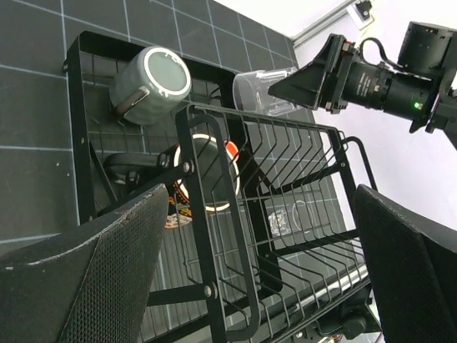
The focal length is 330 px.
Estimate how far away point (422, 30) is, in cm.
37.9
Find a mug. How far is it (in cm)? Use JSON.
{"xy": [153, 84], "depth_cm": 42.3}
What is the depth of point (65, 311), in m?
0.07
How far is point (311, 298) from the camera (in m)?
0.67
